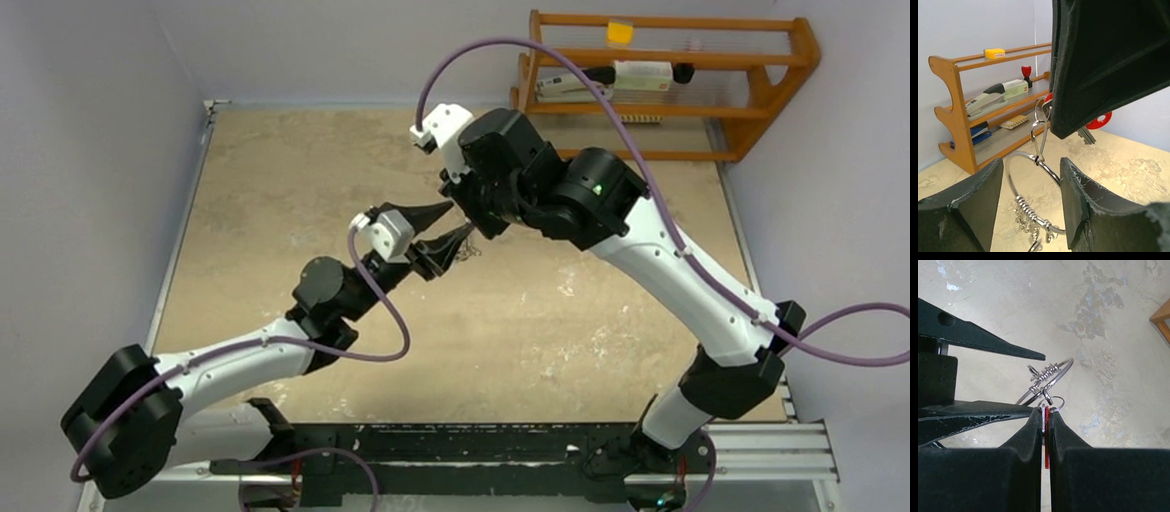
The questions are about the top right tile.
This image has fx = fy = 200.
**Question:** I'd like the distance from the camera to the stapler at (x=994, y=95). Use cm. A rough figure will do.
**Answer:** approximately 57 cm

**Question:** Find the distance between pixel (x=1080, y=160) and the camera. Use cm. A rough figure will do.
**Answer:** approximately 61 cm

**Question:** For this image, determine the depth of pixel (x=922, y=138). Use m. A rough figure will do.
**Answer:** approximately 0.60 m

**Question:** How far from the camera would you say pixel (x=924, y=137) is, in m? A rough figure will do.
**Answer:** approximately 0.60 m

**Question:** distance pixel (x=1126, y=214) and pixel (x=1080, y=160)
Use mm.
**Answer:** approximately 581 mm

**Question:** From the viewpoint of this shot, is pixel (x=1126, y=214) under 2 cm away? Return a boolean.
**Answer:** false

